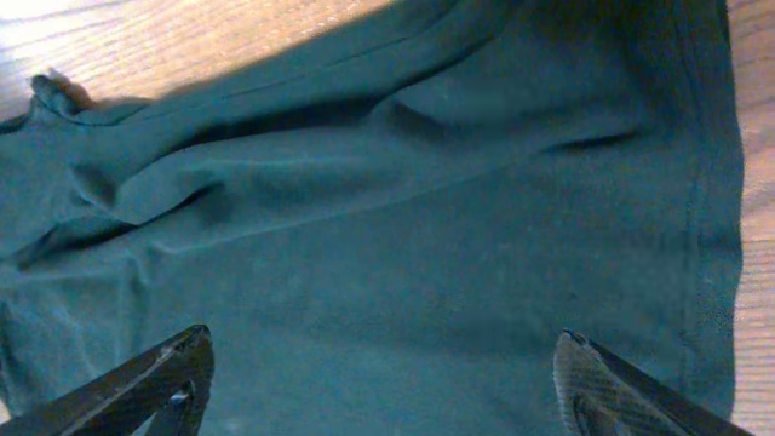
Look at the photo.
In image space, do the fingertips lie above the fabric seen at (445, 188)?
No.
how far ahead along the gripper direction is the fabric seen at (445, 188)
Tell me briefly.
Around 5.0 inches to go.
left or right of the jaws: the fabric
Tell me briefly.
Easy: right.
